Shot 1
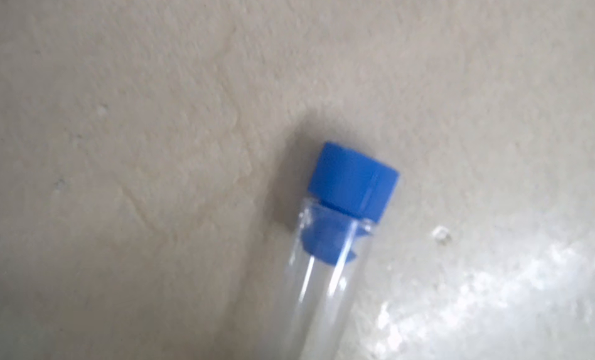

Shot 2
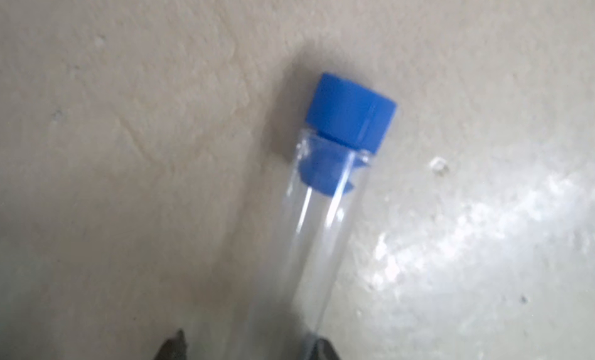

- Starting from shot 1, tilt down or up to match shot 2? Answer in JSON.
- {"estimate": "down"}
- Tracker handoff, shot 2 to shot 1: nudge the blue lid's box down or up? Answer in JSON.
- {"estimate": "down"}
